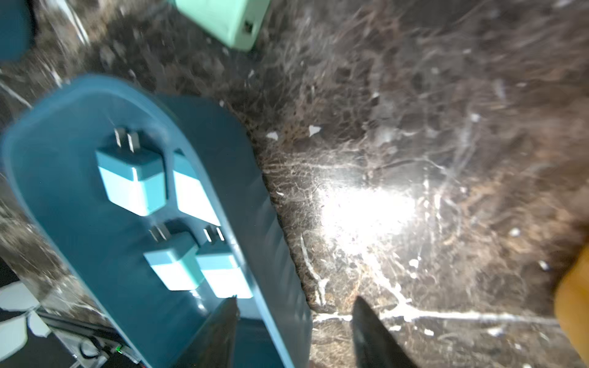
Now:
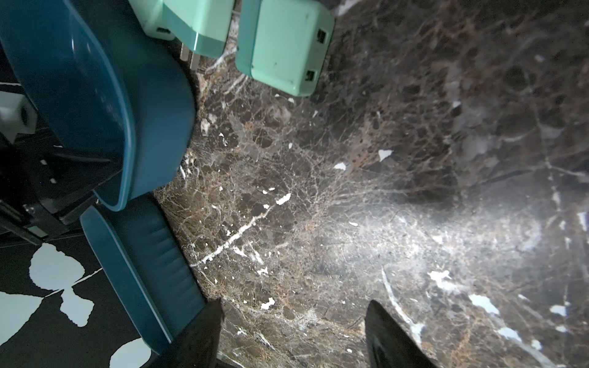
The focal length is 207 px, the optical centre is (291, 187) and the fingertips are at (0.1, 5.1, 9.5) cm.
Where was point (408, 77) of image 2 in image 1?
[342, 58]
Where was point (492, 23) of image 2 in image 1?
[411, 28]
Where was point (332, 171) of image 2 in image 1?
[264, 140]
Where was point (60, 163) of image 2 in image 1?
out of view
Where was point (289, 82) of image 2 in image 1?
[223, 27]
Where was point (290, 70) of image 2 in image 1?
[226, 12]
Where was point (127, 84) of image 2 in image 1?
out of view
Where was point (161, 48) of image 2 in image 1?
out of view
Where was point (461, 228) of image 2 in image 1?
[365, 202]
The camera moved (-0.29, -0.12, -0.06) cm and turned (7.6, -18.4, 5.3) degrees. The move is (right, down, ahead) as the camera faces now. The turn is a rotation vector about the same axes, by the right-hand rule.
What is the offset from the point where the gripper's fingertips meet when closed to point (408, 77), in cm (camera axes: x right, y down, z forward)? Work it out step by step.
Match in image 1: (342, 58)
Lens distortion: small
Without the rotation = (342, 58) rotated by (-7.6, 18.4, -5.3) degrees = (402, 73)
Disparity in x = 402 − 408 = -6 px, too small to triangulate
Depth ≈ 10.5 cm
Right of the camera ≈ 6.0 cm
Down from the camera ≈ -5.2 cm
From the fingertips = (right, down, depth) − fingertips = (6.0, -5.2, 10.5) − (0.1, 5.1, 9.5) = (5.9, -10.3, 1.0) cm
Between the fingers? no
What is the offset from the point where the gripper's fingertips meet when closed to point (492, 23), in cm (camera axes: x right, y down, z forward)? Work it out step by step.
Match in image 1: (411, 28)
Lens distortion: small
Without the rotation = (411, 28) rotated by (-7.6, 18.4, -5.3) degrees = (484, 19)
Disparity in x = 484 − 492 = -8 px, too small to triangulate
Depth ≈ 8.5 cm
Right of the camera ≈ 8.3 cm
Down from the camera ≈ -6.3 cm
From the fingertips = (right, down, depth) − fingertips = (8.3, -6.3, 8.5) − (0.1, 5.1, 9.5) = (8.2, -11.4, -1.0) cm
Between the fingers? no
